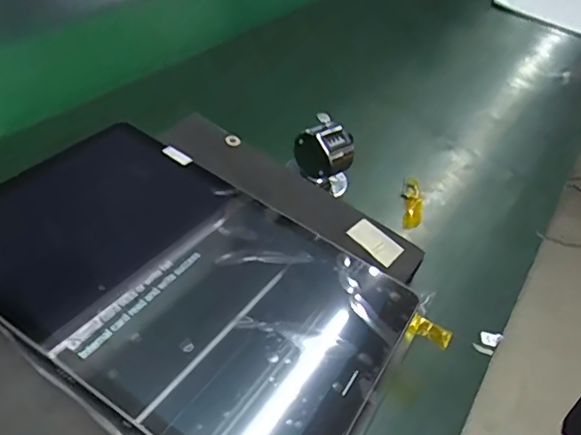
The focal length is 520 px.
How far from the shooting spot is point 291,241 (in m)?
0.338

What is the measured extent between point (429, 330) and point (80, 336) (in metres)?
0.197

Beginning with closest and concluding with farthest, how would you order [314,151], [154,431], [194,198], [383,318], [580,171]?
1. [154,431]
2. [383,318]
3. [194,198]
4. [314,151]
5. [580,171]

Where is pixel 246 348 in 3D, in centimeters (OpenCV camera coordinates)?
(-2.3, 6.9, 27.7)

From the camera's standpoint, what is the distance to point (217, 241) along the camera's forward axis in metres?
0.324

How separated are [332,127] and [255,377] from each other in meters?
0.227

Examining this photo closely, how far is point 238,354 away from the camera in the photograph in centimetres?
27.3

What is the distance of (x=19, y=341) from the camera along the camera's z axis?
256 mm

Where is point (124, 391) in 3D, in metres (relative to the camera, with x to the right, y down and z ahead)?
(-0.079, 0.083, 0.249)

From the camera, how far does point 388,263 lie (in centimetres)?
35.7

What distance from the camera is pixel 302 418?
25.7cm

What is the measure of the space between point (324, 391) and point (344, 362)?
20mm

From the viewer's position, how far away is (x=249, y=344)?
279 millimetres

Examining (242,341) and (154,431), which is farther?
(242,341)

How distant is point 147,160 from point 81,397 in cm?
17.8

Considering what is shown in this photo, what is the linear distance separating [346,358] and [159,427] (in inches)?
4.03

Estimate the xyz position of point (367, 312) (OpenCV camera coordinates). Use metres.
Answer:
(0.046, 0.057, 0.314)

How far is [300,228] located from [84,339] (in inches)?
5.86

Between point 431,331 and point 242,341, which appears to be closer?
point 242,341

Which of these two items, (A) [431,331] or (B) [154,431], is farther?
(A) [431,331]

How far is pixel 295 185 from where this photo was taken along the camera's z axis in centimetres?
39.1

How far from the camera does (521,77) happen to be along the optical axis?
28.99 inches

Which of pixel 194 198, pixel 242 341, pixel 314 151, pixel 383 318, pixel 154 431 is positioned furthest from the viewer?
pixel 314 151
